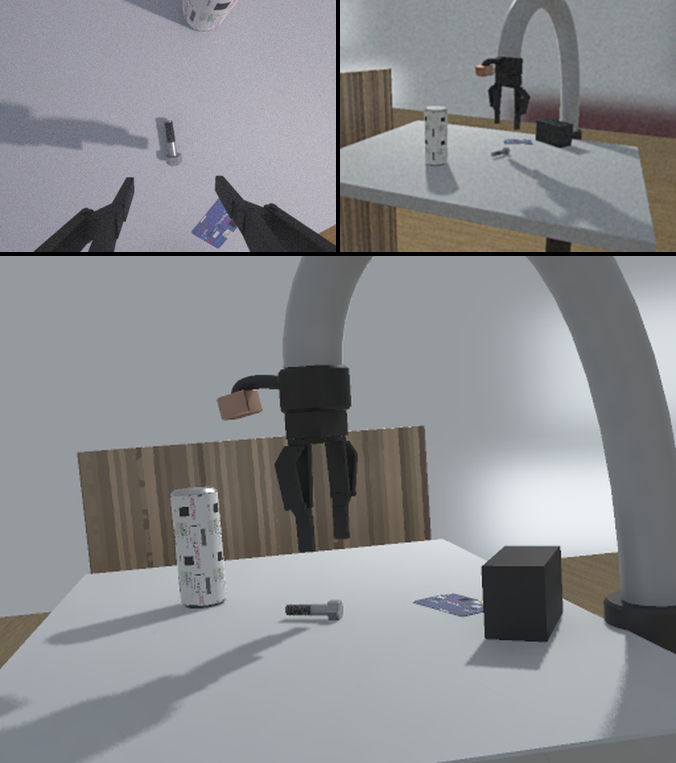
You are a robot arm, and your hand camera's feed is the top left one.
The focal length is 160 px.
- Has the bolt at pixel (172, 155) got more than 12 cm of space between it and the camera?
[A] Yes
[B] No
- A
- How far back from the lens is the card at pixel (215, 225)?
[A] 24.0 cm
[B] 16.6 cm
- A
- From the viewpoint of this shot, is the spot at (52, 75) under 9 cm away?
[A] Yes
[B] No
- B
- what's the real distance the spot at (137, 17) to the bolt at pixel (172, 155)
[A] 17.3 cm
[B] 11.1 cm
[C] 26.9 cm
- A
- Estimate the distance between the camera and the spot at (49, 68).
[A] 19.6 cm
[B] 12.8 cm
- A
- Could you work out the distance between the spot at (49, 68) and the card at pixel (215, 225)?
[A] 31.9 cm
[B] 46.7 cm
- A
